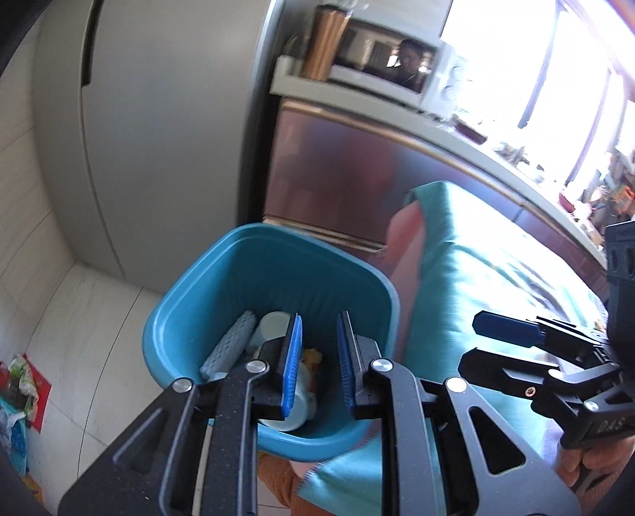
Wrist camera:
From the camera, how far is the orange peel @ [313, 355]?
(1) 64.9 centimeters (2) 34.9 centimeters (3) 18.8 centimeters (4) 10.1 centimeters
2
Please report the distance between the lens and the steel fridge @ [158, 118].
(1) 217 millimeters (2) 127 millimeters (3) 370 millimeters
3
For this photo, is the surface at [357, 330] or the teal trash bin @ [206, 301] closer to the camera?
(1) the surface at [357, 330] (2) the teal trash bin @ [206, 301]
2
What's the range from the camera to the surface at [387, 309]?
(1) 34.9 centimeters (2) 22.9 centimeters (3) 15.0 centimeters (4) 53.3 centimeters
2
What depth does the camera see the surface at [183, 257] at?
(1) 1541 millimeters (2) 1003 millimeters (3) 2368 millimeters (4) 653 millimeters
4
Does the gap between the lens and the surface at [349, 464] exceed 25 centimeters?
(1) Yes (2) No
2
